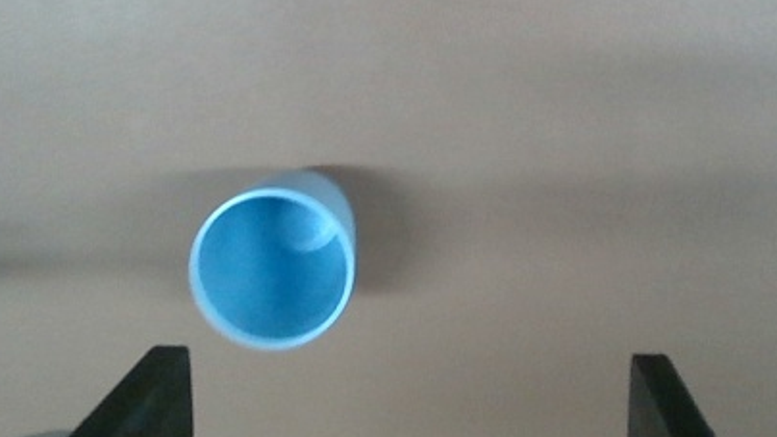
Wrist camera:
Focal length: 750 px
Question: How far forward of the tool tip is the cup, along the tool axis?
Answer: roughly 271 mm

Question: I need to line up with the cup. How far sideways?
Answer: left 101 mm

